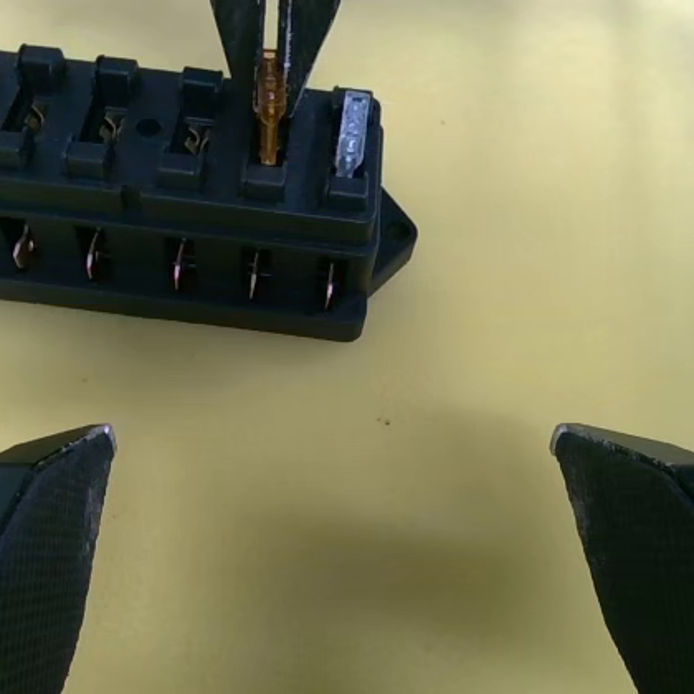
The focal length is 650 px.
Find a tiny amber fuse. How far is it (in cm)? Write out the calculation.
Position in the image: (271, 103)
Edge pixels: (271, 50), (271, 164)
Apparent size = 164 - 50 = 114 px
True size ≈ 1.9 cm
Depth = focal length * true size / apparent size = 650 * 1.9 / 114 = 10.8 cm
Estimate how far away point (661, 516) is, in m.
0.074
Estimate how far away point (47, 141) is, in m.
0.119
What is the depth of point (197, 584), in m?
0.112
